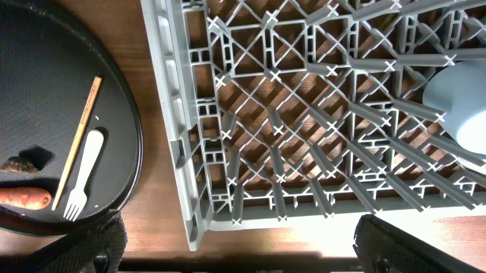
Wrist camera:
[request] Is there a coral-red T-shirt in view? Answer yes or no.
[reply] No.
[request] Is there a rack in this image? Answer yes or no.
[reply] Yes.
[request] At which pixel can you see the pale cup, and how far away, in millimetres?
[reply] x=459, y=90, 249 millimeters
